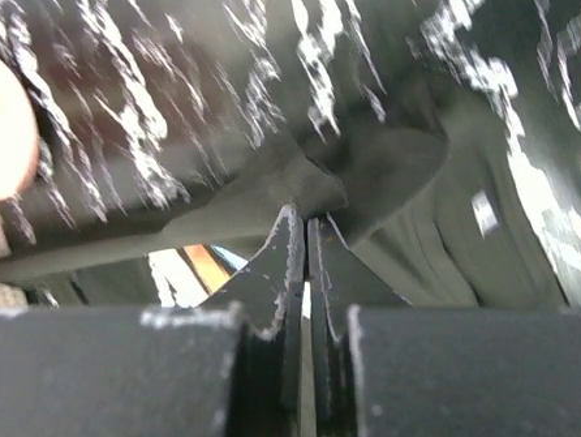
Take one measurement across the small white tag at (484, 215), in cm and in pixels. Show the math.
Actual span: about 3.1 cm
Opposite edges: (477, 193), (490, 231)
Apparent span = sqrt((490 - 477)^2 + (231 - 193)^2) = 40 px
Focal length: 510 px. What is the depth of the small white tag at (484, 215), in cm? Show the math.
Distance = focal length * actual span / apparent span = 510 * 3.1 / 40 = 39.5 cm
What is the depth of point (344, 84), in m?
0.411
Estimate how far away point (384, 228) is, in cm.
42.0
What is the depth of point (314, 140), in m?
0.434
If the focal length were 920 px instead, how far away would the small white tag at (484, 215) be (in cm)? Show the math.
Distance = focal length * actual span / apparent span = 920 * 3.1 / 40 = 71.3 cm
